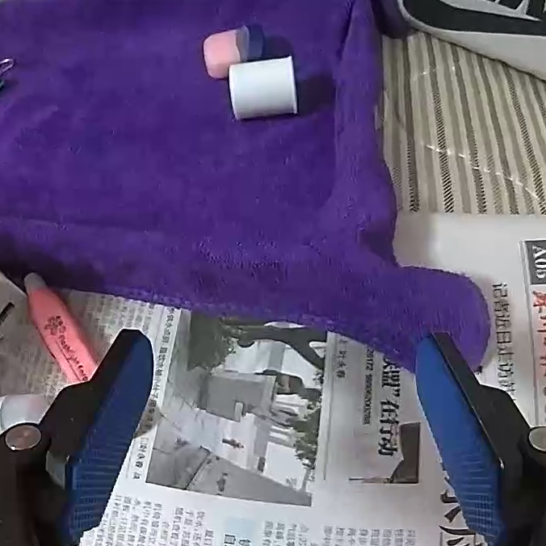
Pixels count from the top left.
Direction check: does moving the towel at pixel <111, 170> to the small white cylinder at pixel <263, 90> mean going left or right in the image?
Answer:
right
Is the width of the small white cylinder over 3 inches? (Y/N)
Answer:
N
